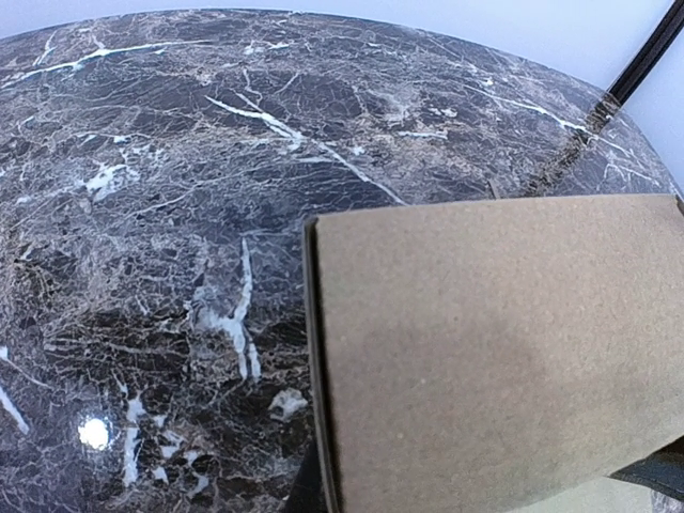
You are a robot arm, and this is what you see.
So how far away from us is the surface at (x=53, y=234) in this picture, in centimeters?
I'd say 15.9 centimeters.

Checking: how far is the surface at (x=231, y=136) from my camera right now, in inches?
I'd estimate 8.5 inches.

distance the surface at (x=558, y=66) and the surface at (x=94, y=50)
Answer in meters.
~0.640 meters

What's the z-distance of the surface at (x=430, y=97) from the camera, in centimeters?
Close to 28.8 centimeters.

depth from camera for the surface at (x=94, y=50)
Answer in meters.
It's 0.242 meters away.

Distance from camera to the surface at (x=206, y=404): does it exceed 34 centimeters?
no

